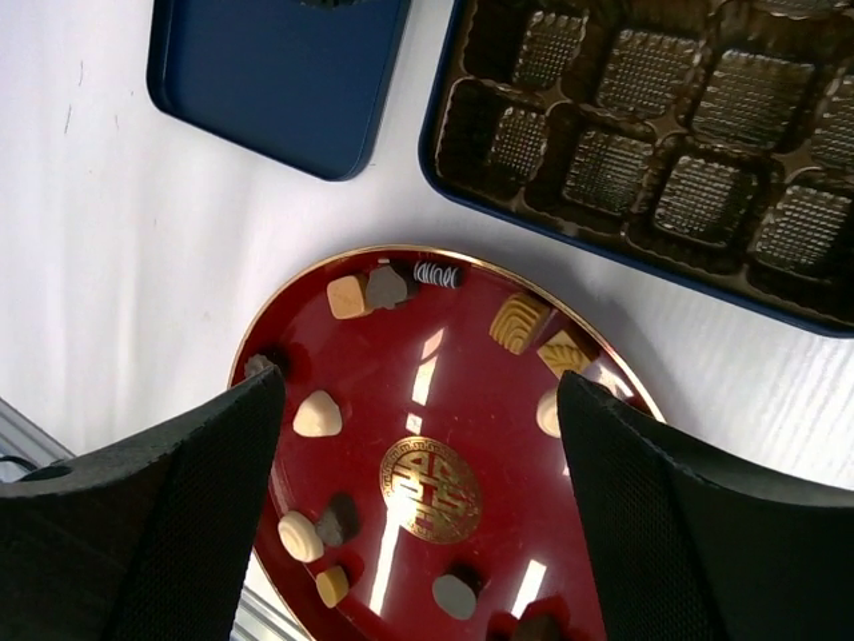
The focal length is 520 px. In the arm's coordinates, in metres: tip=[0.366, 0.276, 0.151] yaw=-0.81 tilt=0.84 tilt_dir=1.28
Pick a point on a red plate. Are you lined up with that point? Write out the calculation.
Red plate: pixel (419, 377)
Spot straight below the gripper: (533, 325)
Offset right in the image: about -0.075 m
Offset up in the image: about -0.041 m
Image right, in the arm's axes = (cos(yaw), sin(yaw)) = (cos(-0.81), sin(-0.81)) = (0.689, -0.724)
Image up, in the arm's axes = (-sin(yaw), cos(yaw)) = (0.724, 0.689)
Move = offset right * image right + offset up * image up = -0.075 * (0.689, -0.724) + (-0.041) * (0.724, 0.689) = (-0.081, 0.026) m
Target = tip + move = (0.366, 0.276) + (-0.081, 0.026) = (0.285, 0.302) m
Length of the move = sqrt((-0.081)^2 + 0.026^2) = 0.085 m
Lined up (within 0.02 m)? 0.085 >= 0.02, so no
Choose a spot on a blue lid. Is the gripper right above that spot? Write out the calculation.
Blue lid: pixel (280, 76)
Spot straight below the gripper: (533, 325)
Offset right in the image: about -0.172 m
Offset up in the image: about 0.134 m
Image right, in the arm's axes = (cos(yaw), sin(yaw)) = (cos(-0.81), sin(-0.81)) = (0.689, -0.724)
Image up, in the arm's axes = (-sin(yaw), cos(yaw)) = (0.724, 0.689)
Move = offset right * image right + offset up * image up = -0.172 * (0.689, -0.724) + 0.134 * (0.724, 0.689) = (-0.021, 0.217) m
Target = tip + move = (0.366, 0.276) + (-0.021, 0.217) = (0.345, 0.493) m
Length of the move = sqrt((-0.021)^2 + 0.217^2) = 0.218 m
Lined up (within 0.02 m)? 0.218 >= 0.02, so no
